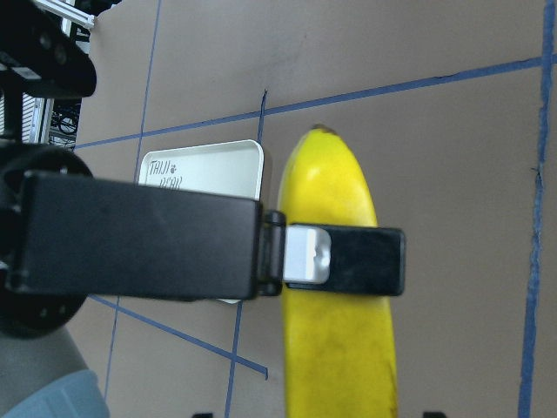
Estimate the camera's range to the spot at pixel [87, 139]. 1.152 meters
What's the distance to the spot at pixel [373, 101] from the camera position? 0.523 meters
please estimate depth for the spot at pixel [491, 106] 0.425 meters
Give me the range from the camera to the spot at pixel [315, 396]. 0.153 meters
